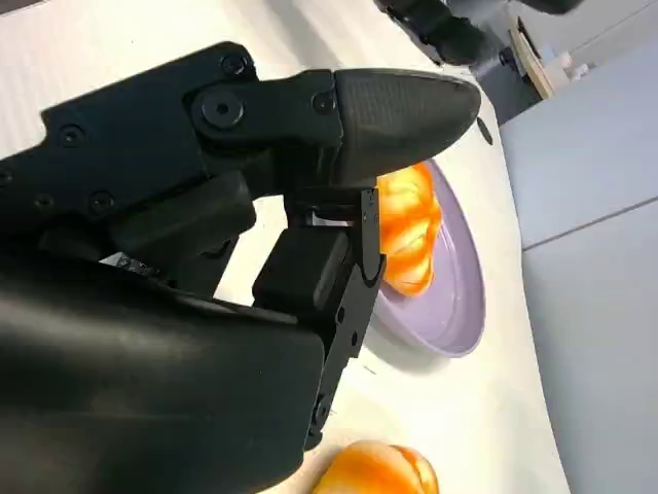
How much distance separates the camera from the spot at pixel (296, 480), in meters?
0.162 m.
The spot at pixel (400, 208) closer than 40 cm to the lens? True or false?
True.
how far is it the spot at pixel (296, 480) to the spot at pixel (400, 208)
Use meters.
0.155 m.
